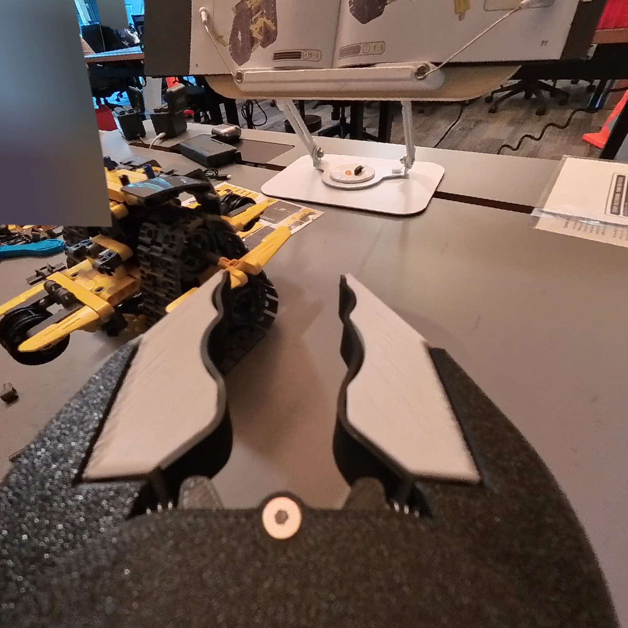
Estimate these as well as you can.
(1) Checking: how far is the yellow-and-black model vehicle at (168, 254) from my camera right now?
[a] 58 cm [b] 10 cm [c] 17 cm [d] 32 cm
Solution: c
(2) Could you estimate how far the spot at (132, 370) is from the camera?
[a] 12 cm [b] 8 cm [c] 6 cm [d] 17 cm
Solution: b
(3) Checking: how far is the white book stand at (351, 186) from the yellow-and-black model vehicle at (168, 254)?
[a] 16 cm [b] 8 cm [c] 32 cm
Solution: c
